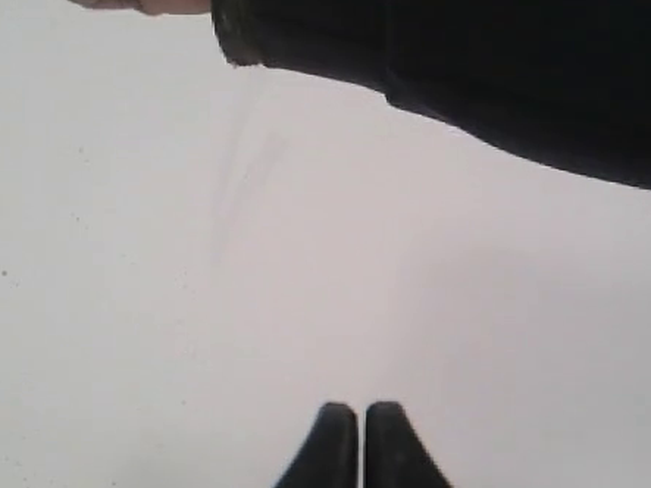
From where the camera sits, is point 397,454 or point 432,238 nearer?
point 397,454

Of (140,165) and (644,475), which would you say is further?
(140,165)

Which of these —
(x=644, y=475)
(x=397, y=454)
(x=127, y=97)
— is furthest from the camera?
(x=127, y=97)

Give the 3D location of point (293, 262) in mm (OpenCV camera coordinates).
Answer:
(-32, 19, 731)

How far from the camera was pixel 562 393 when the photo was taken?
65.4 centimetres

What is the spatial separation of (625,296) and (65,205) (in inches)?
22.80

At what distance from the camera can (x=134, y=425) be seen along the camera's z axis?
747mm

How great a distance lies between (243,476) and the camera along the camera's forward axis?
71.4 cm

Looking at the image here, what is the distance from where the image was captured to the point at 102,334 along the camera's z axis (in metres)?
0.77

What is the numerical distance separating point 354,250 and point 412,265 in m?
0.06

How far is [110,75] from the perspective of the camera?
31.79 inches

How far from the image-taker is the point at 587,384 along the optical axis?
649 millimetres

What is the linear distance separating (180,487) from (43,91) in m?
0.45

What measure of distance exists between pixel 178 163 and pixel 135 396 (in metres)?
0.24

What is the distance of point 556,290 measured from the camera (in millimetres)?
666

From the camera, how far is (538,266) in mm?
672

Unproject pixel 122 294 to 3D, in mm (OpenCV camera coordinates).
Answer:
(-210, 53, 769)

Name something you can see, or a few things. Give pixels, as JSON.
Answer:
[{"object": "black sleeve", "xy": [565, 53]}]
